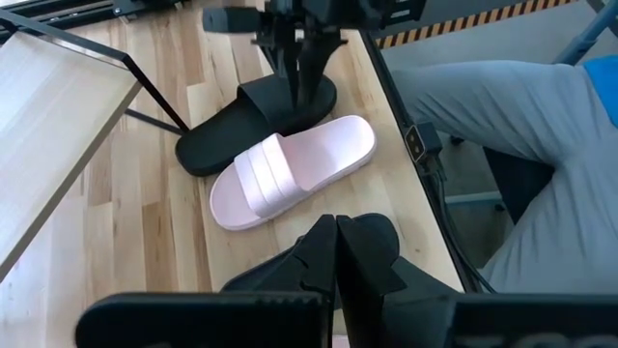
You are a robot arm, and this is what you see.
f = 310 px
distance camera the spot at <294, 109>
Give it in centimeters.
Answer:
44.5 centimeters.
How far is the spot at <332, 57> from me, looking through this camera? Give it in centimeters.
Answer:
54.4 centimeters.
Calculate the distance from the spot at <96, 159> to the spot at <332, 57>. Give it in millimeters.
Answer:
425 millimeters.
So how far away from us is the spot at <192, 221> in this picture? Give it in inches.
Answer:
17.8 inches.
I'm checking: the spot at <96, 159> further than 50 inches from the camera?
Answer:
No.
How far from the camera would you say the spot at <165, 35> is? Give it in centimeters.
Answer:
58.4 centimeters.
